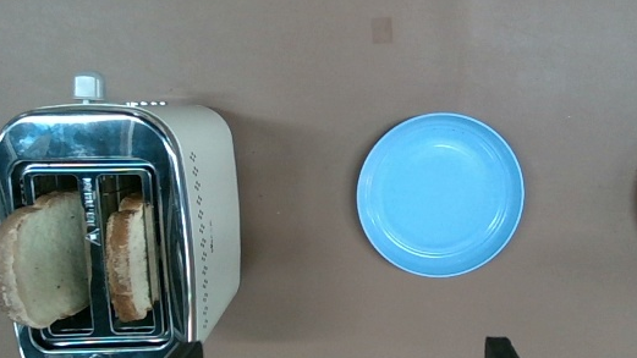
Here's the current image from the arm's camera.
From the blue plate at [440, 183], is the gripper toward the right or left edge of the image?
left
Moving the blue plate at [440, 183] so it sits at the toaster: farther from the camera, or closer to the camera?
closer
So in this frame, is the toaster off to the right or the left of the gripper?
left
